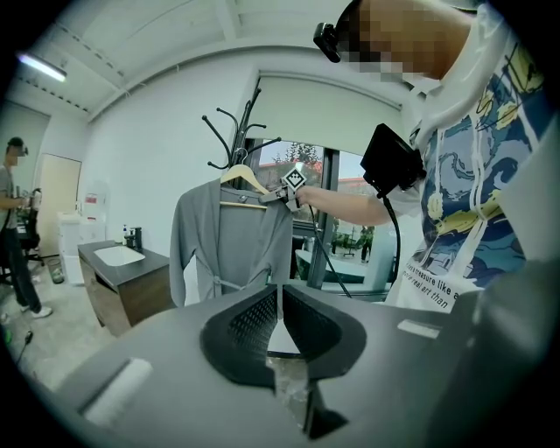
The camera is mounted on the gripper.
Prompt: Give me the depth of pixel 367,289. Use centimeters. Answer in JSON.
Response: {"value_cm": 111.5}

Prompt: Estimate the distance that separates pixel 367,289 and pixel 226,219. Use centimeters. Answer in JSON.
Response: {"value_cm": 143.0}

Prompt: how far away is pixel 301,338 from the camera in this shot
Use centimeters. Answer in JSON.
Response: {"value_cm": 7.6}

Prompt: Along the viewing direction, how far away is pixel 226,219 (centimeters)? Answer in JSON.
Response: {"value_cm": 49.9}

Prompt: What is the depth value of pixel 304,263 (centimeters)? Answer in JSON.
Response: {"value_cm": 103.9}

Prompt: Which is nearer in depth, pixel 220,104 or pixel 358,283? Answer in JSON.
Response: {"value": "pixel 220,104"}

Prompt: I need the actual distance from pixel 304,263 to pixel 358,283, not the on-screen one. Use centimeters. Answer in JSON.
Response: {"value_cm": 62.6}

